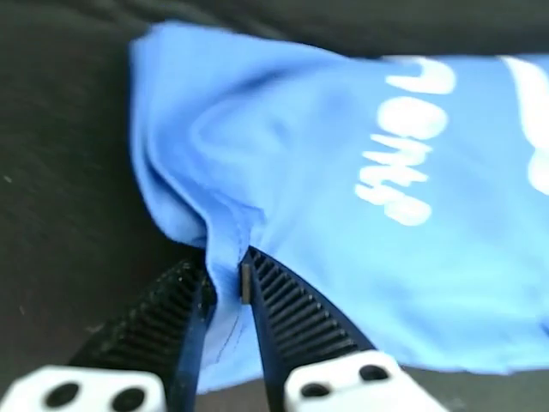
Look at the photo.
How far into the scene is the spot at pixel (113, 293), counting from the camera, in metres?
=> 0.17 metres
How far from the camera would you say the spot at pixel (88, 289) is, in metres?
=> 0.17 metres
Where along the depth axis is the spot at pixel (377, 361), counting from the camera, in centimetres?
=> 8 centimetres
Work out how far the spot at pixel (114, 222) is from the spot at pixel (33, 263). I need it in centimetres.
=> 4 centimetres
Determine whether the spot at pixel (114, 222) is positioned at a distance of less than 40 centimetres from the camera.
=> Yes
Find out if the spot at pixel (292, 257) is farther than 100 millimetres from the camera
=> Yes
